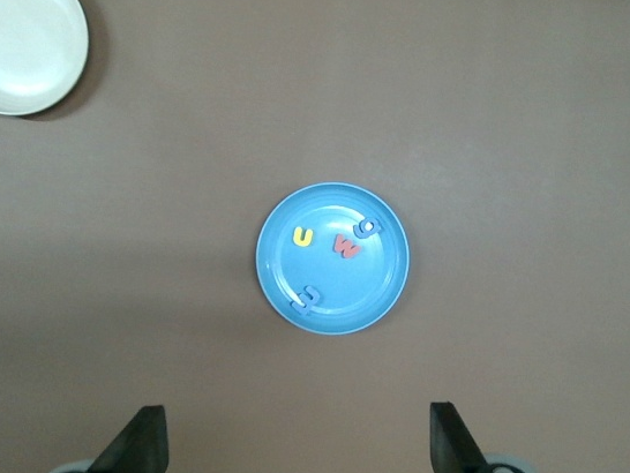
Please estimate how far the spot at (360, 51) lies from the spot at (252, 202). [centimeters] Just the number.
24.5
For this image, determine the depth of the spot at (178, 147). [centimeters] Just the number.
60.6
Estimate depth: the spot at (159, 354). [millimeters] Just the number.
618
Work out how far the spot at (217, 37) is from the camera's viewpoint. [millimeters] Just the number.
598
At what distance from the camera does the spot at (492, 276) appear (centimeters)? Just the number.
59.0
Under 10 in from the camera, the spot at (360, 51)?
nope
